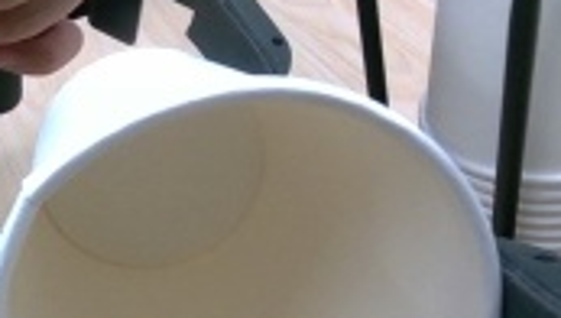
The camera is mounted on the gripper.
distance from camera to the surface at (413, 225), in metres? Reply in plain English. From the viewpoint of this photo, the surface at (413, 225) is 0.099 meters away.
distance from camera to the surface at (465, 144), in metres? Reply in plain English. From the viewpoint of this photo, the surface at (465, 144) is 0.222 meters away.
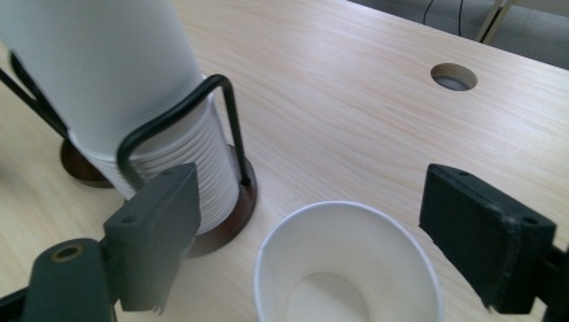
distance from camera to the cup at (349, 267), in metres? Reply in plain English. From the viewpoint of this photo, the cup at (349, 267) is 0.191 meters away.
distance from camera to the surface at (303, 269), in metres? Reply in plain English. From the viewpoint of this photo, the surface at (303, 269) is 0.194 meters away.
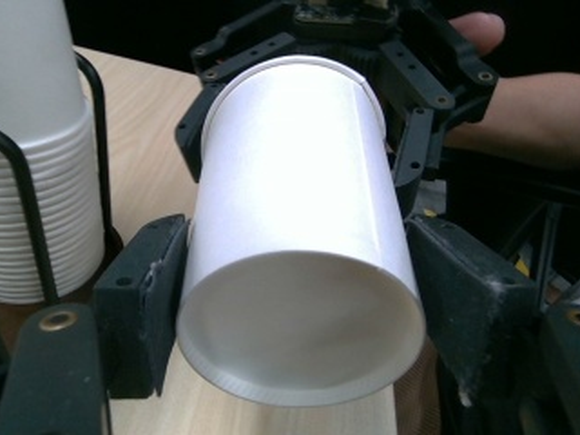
distance from camera to the cup at (301, 272), in metres? Reply in plain English. From the viewpoint of this photo, the cup at (301, 272) is 0.070 meters away.
distance from camera to the surface at (160, 102), in metres? Reply in plain English. From the viewpoint of this photo, the surface at (160, 102) is 0.439 meters away.
